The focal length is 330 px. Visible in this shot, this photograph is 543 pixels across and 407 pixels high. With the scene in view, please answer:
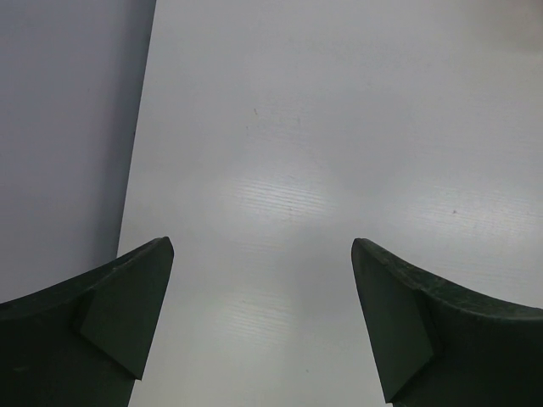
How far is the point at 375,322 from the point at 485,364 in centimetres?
6.2

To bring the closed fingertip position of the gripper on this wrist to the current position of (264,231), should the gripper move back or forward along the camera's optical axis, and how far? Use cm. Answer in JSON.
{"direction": "forward", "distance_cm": 23.8}

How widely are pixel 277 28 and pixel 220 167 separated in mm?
182

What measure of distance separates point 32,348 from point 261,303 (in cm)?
33.2

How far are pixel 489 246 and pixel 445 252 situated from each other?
0.05m

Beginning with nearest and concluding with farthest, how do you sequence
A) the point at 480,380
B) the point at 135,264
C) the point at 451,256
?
1. the point at 480,380
2. the point at 135,264
3. the point at 451,256

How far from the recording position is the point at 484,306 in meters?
0.07

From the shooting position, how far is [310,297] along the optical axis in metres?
0.38

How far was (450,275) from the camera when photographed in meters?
0.36

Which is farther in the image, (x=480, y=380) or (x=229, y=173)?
(x=229, y=173)

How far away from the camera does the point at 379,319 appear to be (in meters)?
0.11

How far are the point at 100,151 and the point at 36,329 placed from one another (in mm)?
396

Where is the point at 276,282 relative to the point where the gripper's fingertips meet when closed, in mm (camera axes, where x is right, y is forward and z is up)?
(7, 233, -76)

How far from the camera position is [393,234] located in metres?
0.37

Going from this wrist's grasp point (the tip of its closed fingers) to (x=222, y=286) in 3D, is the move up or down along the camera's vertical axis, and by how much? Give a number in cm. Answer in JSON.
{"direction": "down", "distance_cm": 8.1}

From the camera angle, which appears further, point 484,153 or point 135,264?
point 484,153

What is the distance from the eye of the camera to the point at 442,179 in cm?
37.1

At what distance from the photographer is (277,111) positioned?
1.290ft

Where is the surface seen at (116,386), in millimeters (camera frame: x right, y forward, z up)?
(-48, 98, -56)

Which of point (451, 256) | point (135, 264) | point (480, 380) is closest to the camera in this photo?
point (480, 380)

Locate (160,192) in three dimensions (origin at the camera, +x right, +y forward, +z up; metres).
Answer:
(-0.139, 0.400, 0.014)

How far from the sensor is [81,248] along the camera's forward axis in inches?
15.82

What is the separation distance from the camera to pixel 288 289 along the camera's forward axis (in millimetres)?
381

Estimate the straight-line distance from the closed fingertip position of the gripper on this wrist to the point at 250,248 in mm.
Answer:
242

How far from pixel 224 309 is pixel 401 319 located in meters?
0.32

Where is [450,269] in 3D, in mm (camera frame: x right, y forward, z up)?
(195, 365, -74)
